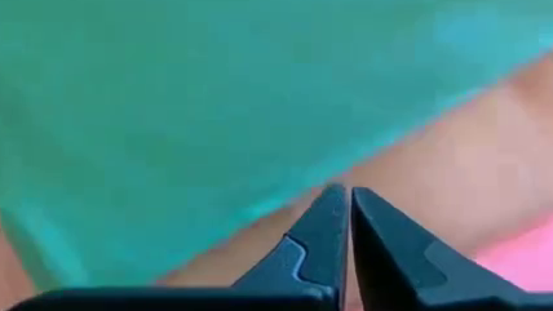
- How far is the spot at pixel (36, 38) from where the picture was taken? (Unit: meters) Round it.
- 0.14 meters, roughly.
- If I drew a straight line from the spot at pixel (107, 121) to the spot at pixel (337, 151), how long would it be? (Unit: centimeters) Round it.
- roughly 7 centimeters
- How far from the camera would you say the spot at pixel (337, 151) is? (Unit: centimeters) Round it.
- I'd say 12 centimeters.
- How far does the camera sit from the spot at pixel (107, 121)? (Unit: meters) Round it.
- It's about 0.13 meters away.
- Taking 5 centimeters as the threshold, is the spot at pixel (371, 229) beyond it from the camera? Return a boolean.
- true
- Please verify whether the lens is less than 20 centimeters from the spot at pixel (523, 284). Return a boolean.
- true
